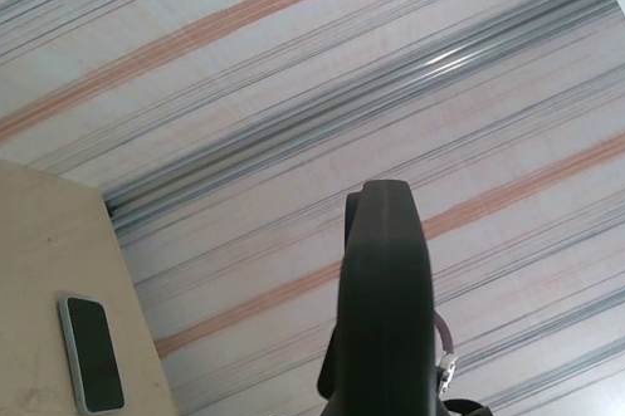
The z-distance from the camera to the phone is 611 mm.
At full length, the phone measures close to 153 mm.
